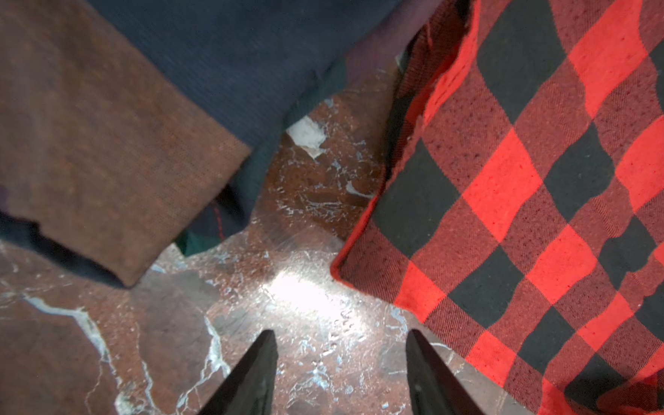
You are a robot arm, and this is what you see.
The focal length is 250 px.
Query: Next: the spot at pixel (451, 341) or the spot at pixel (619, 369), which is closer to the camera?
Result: Going with the spot at pixel (451, 341).
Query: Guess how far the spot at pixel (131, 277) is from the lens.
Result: Depth: 7.0 cm.
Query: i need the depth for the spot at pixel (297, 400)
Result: Close to 14.3 cm.
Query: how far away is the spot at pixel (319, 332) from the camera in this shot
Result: Close to 13.3 cm.
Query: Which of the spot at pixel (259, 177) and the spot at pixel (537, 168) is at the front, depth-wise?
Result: I'd say the spot at pixel (259, 177).
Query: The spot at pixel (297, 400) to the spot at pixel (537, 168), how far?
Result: I'd say 17.3 cm.
